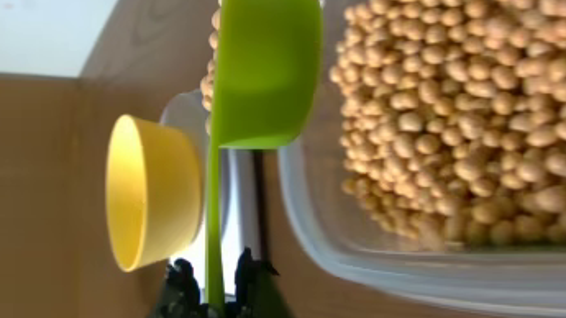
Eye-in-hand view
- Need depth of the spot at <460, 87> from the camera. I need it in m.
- 0.175 meters
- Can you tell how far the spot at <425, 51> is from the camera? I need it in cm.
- 18.0 centimeters
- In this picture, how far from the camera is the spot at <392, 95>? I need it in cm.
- 19.3 centimeters
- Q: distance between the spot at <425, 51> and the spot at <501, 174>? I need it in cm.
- 4.6 centimeters
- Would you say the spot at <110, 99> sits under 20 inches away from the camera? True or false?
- false
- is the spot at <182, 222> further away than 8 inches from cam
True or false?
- true
